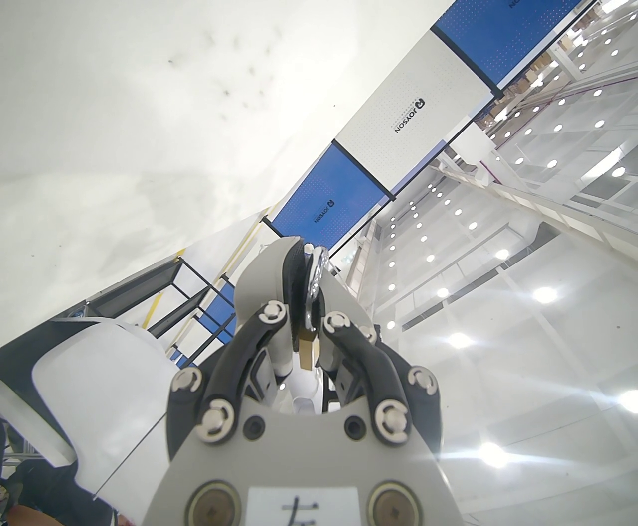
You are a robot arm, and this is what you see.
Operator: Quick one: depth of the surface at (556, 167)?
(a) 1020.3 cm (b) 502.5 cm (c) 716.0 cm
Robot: c
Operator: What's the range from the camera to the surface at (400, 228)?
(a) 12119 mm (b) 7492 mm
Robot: a
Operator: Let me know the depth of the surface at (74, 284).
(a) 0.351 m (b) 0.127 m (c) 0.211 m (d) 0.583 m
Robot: c
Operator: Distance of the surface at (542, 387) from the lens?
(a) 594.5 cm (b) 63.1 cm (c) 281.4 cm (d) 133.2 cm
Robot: a
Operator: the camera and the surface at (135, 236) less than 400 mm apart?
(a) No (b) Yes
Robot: b
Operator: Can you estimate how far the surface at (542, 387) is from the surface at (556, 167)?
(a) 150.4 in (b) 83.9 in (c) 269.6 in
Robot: c
